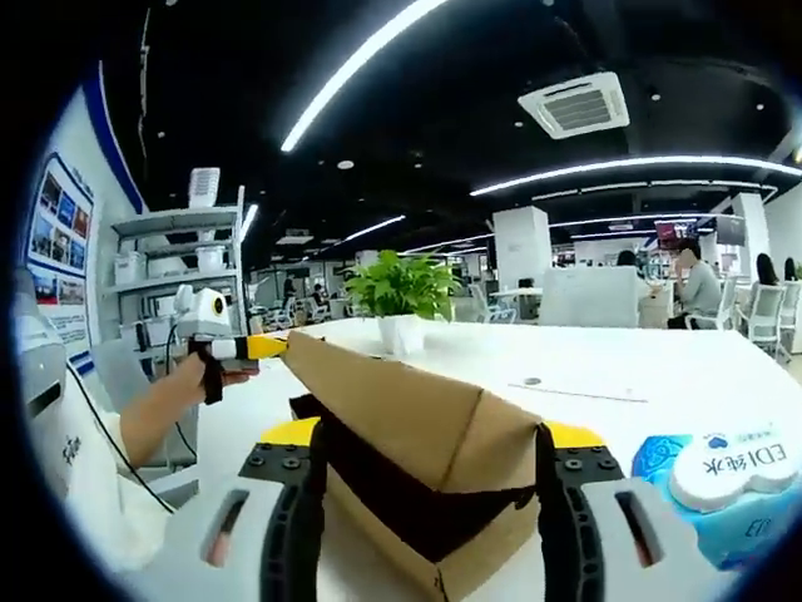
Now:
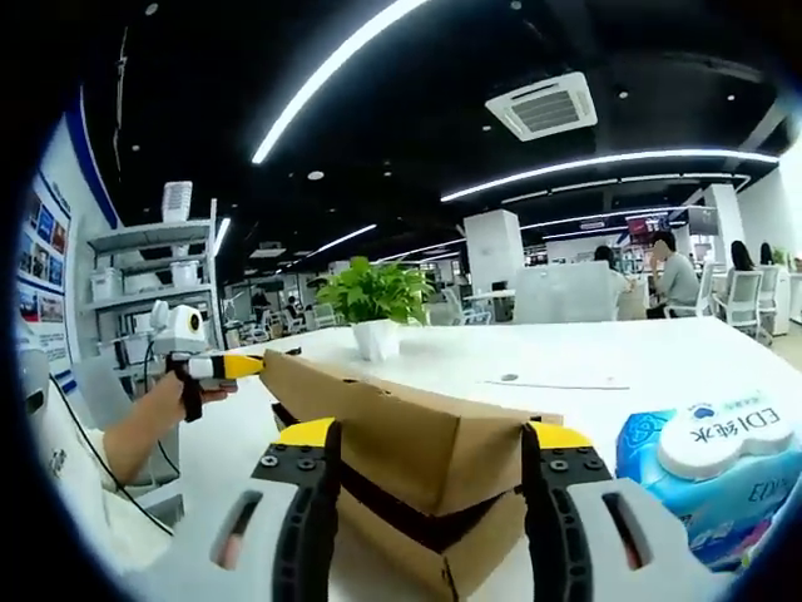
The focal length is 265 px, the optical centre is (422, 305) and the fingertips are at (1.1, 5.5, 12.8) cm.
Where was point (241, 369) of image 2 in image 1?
[264, 350]
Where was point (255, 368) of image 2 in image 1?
[278, 349]
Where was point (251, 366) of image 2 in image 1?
[274, 347]
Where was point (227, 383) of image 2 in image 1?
[249, 365]
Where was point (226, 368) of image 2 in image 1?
[249, 348]
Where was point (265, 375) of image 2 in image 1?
[287, 357]
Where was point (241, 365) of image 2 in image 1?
[264, 346]
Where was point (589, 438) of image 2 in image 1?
[603, 438]
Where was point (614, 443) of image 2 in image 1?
[630, 463]
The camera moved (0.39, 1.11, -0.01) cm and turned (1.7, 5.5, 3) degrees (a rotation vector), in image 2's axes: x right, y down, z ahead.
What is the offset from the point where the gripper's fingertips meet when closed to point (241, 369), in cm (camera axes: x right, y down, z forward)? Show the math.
Match in image 1: (264, 350)
Lens distortion: too large to triangulate
Depth by eye ≈ 23.0 cm
Right of the camera ≈ -19.5 cm
Down from the camera ≈ 6.8 cm
From the fingertips = (right, down, depth) − fingertips = (-19.5, 6.8, 23.0) − (1.1, 5.5, 12.8) = (-20.6, 1.3, 10.2) cm
Is that point where the fingertips would close? no
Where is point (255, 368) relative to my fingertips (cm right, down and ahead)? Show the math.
Match in image 1: (278, 349)
Lens distortion: too large to triangulate
Depth by eye ≈ 23.8 cm
Right of the camera ≈ -18.0 cm
Down from the camera ≈ 6.7 cm
From the fingertips = (right, down, depth) − fingertips = (-18.0, 6.7, 23.8) − (1.1, 5.5, 12.8) = (-19.1, 1.2, 11.0) cm
Is that point where the fingertips would close? no
